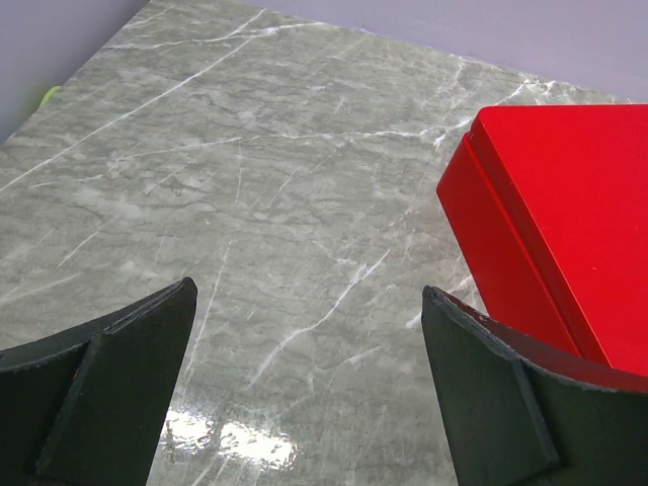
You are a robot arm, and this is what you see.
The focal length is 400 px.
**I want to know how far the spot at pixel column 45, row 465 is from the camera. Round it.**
3 in

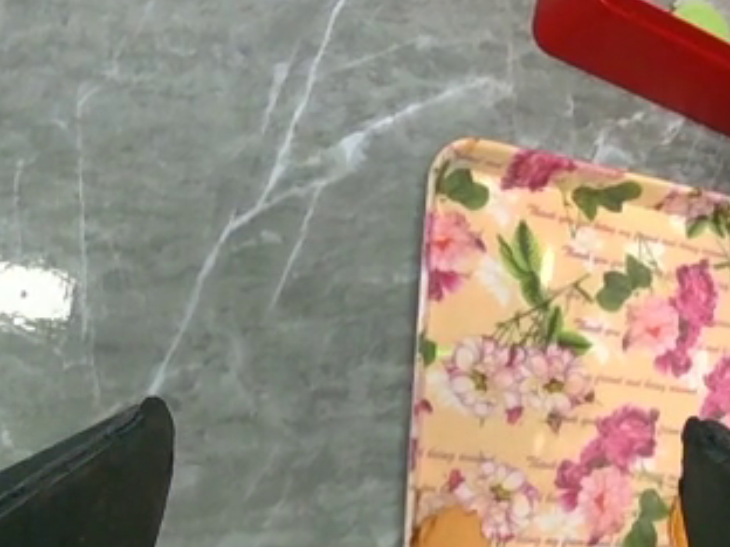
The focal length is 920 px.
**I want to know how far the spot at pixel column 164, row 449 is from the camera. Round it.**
6 in

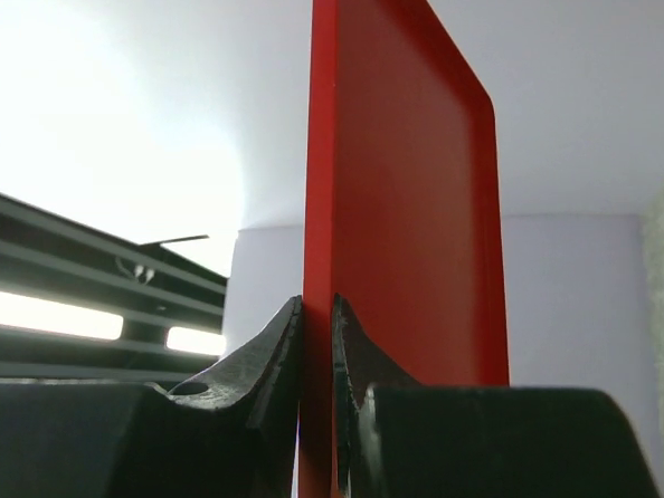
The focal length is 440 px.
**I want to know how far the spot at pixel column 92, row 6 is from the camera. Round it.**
18 in

